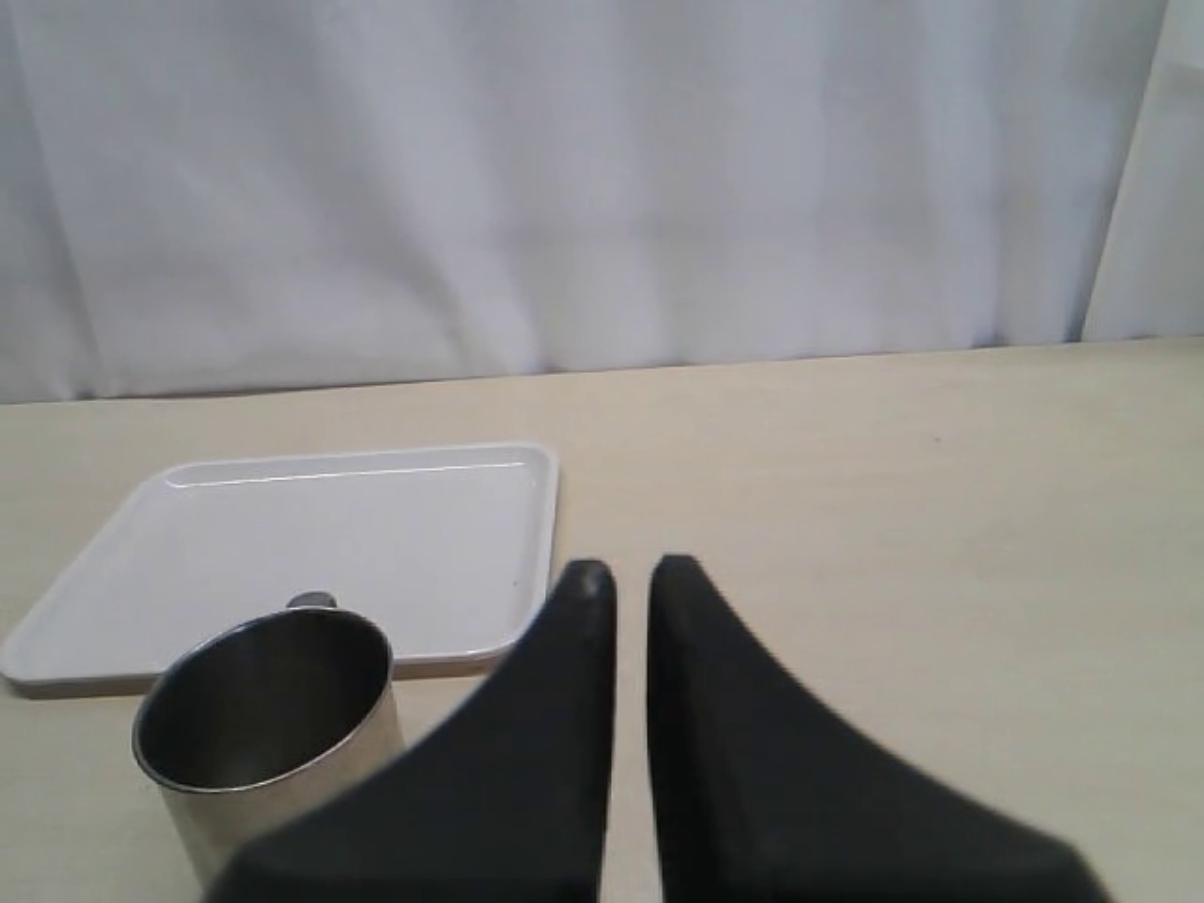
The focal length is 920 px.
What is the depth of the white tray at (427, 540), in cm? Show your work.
Physical span ≈ 27.5 cm
Opposite edges: (61, 576), (550, 550)
Apparent span = sqrt((550 - 61)^2 + (576 - 550)^2) = 490 px
Distance from the camera = focal length * physical span / apparent span = 920 * 27.5 / 490 = 51.6 cm
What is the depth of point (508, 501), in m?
0.570
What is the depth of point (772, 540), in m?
0.516
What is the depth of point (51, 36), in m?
0.615
